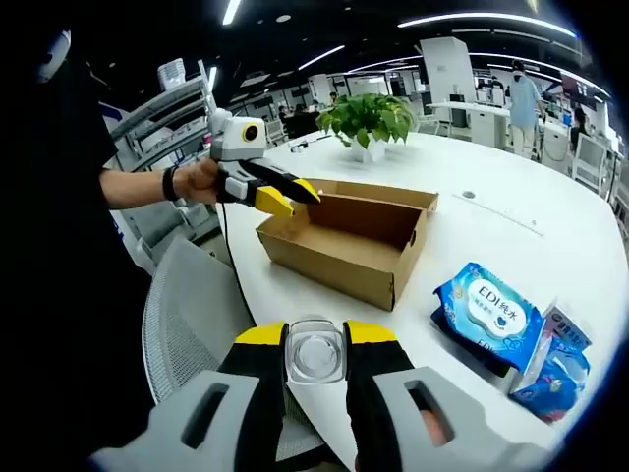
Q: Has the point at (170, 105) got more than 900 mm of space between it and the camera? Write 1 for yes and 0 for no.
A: 1
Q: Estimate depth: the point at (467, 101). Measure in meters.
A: 3.191 m
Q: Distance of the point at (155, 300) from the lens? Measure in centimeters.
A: 22.6 cm
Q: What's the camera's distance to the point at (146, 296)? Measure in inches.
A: 9.0 in
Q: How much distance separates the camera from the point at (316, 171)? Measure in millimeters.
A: 868 mm
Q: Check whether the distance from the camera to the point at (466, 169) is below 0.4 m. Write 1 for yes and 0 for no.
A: 0
